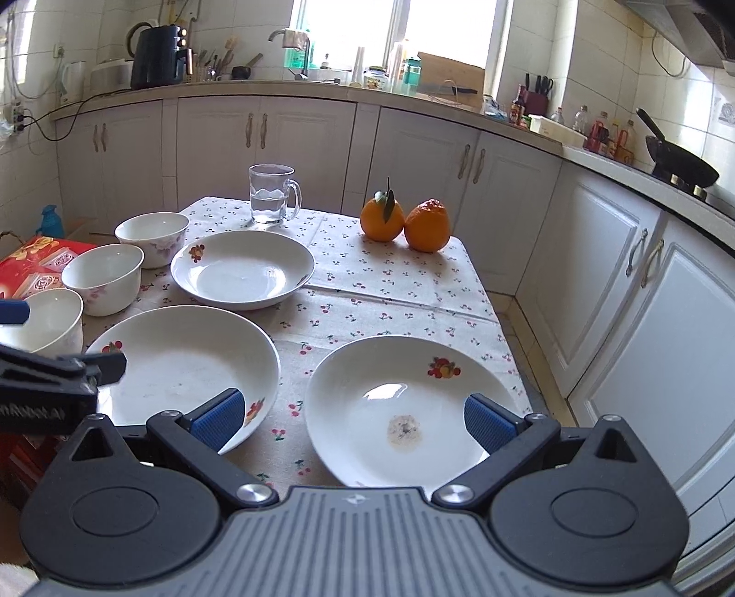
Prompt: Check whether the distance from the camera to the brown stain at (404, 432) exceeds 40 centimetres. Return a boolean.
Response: False

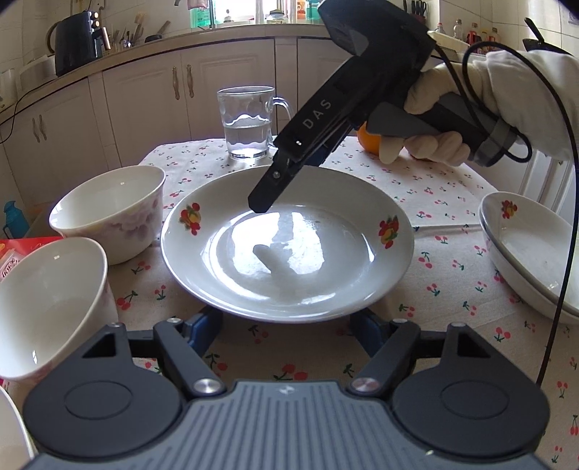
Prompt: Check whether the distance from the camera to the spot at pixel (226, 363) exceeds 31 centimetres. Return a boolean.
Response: False

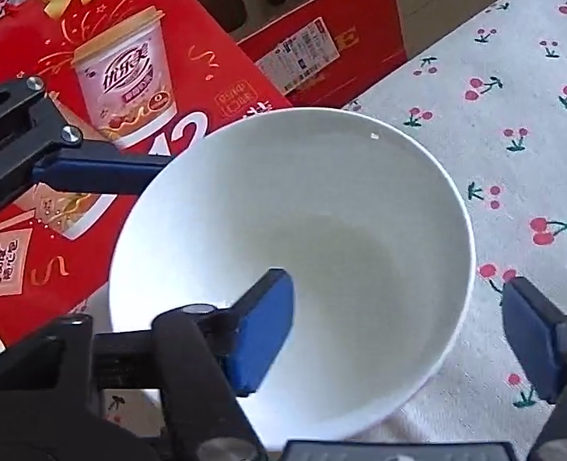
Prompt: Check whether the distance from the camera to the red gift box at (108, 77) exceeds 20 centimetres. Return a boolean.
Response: True

